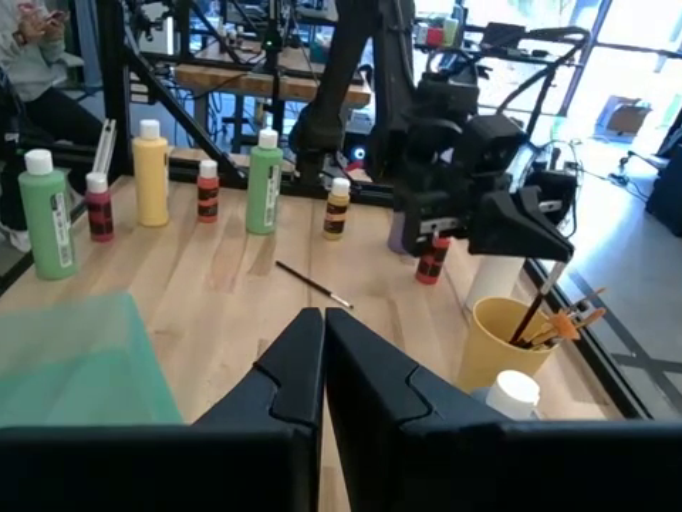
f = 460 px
[request] Looking at this photo, what's the depth of the yellow cup?
A. 0.432 metres B. 2.684 metres C. 0.794 metres D. 1.460 metres
[reply] A
[request] The green bottle at (43, 182) — depth?
A. 0.089 metres B. 0.293 metres C. 0.533 metres D. 0.161 metres
[reply] C
[request] Report the longest visible dimension of the green bottle at (43, 182).
A. 0.306 metres B. 0.572 metres C. 0.163 metres D. 0.087 metres
[reply] C
[request] Report the depth value at the yellow bottle at (151, 144).
A. 1.391 metres B. 0.664 metres
[reply] B
